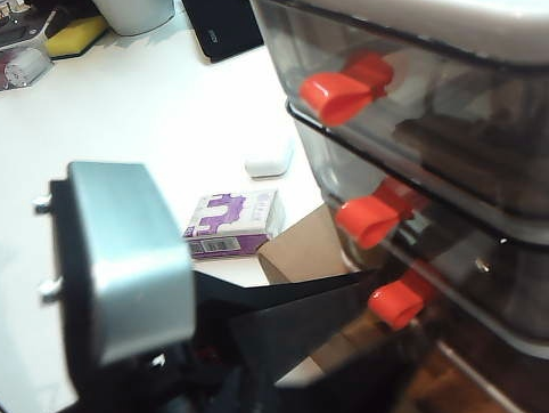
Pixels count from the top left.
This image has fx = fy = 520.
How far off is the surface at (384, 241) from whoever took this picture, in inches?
7.8
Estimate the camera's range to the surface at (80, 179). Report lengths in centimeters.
13.5
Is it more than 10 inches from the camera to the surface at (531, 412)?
no
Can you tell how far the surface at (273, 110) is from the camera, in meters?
0.595
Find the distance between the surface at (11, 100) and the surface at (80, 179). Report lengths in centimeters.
83.0
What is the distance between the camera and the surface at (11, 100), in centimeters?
85.8
